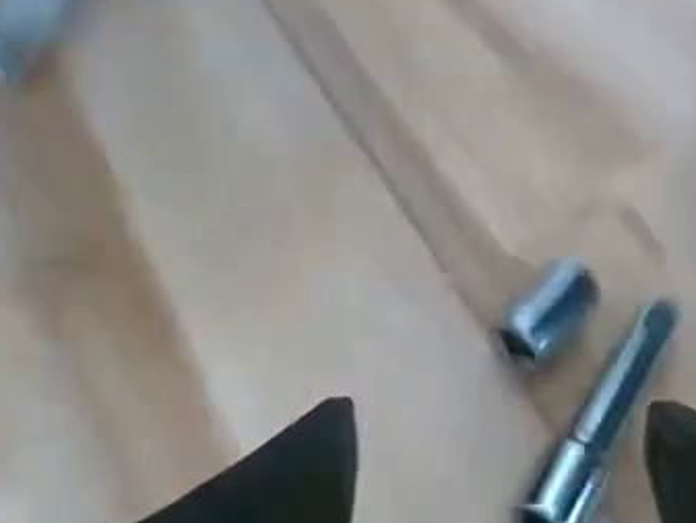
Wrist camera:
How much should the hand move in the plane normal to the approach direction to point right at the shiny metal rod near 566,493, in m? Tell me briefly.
Move the gripper 0.016 m right and 0.031 m down.

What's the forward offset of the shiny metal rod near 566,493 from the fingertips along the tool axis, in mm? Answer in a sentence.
The remaining forward travel before the fingers are even with the shiny metal rod near 566,493 is 26 mm.

